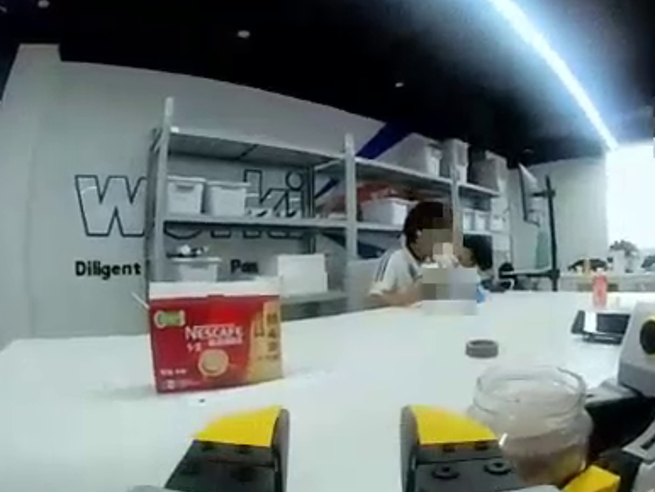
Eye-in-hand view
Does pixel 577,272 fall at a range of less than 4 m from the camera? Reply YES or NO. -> YES
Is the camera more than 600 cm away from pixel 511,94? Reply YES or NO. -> NO
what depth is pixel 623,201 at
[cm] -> 408.7 cm
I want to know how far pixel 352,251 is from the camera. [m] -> 2.816 m
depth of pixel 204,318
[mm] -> 591 mm
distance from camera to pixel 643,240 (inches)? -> 148.9 in
